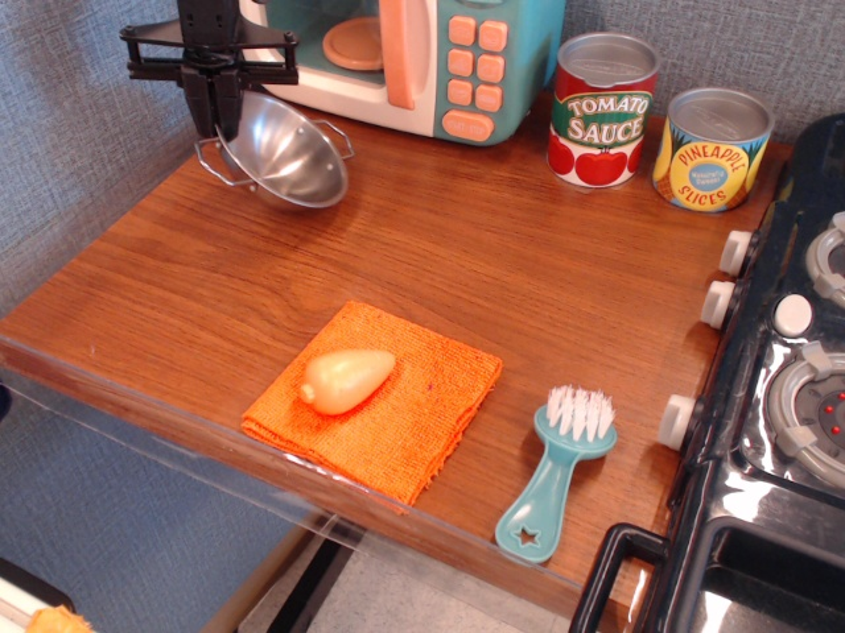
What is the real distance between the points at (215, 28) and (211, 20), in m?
0.005
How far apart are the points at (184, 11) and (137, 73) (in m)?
0.055
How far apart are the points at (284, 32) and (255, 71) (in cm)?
3.0
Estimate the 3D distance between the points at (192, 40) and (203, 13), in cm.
1.8
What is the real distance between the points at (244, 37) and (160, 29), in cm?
5.1
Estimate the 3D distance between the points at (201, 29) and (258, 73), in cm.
4.2
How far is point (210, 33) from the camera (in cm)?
46.3
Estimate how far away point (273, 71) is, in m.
0.489
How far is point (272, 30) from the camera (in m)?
0.483
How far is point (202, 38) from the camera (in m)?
0.465
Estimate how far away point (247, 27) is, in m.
0.484
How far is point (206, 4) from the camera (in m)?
0.451
